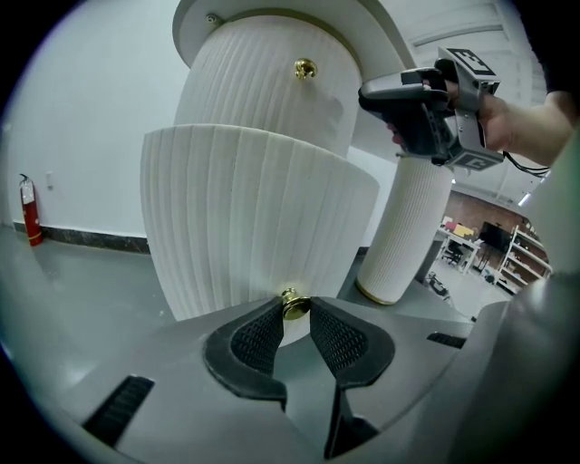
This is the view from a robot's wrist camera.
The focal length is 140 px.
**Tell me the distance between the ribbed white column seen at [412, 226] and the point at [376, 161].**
Around 57.8 centimetres.

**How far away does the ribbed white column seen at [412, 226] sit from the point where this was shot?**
Around 47.6 centimetres.

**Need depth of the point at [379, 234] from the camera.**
Around 61.5 centimetres.

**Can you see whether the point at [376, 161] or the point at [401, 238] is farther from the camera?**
The point at [376, 161].

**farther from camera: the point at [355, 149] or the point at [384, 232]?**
The point at [355, 149].

